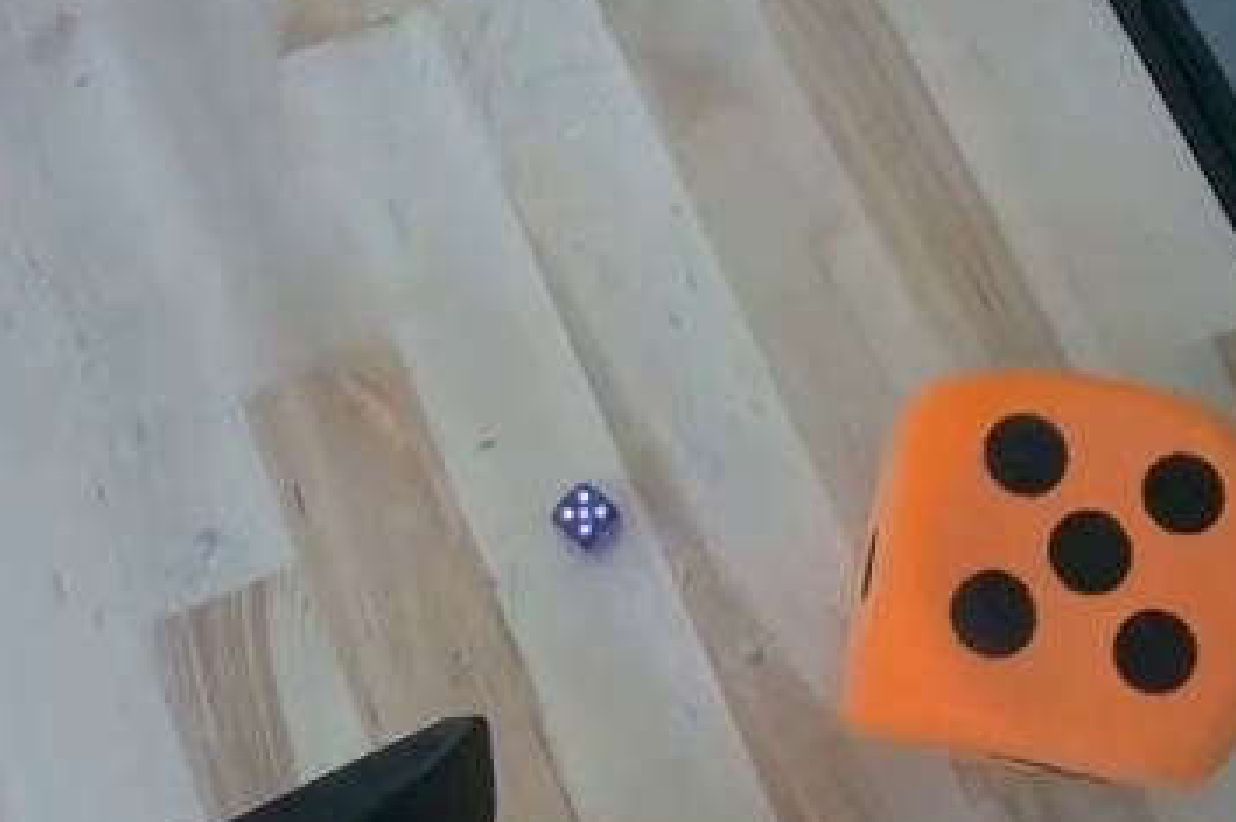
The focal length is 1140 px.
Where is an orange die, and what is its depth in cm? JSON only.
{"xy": [1073, 547], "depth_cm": 22.1}
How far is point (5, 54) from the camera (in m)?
0.316
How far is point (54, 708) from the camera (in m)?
0.285
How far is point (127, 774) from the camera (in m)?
0.283
